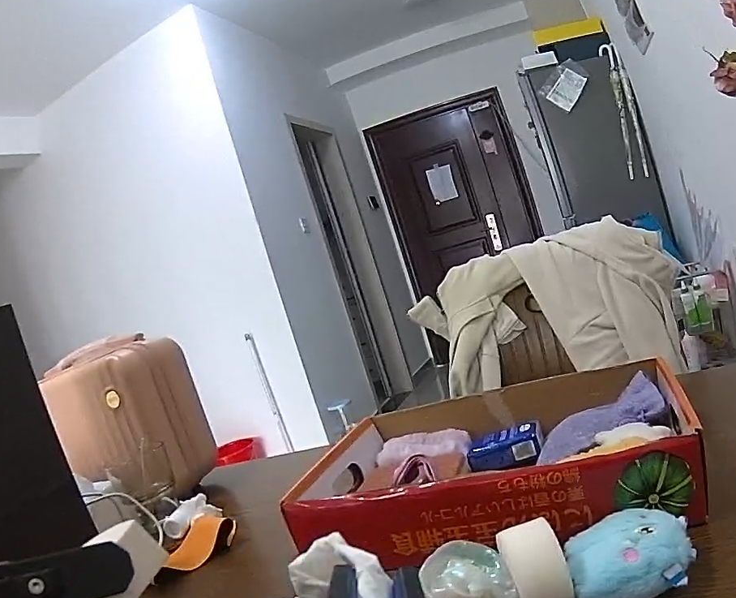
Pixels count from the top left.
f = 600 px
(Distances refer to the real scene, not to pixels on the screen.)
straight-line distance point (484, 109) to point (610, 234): 12.4 ft
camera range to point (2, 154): 10.4 ft
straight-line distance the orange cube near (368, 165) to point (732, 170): No orange cube visible
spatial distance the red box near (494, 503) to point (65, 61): 11.6 ft
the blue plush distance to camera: 0.9 ft
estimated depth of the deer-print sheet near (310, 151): Can't see any deer-print sheet
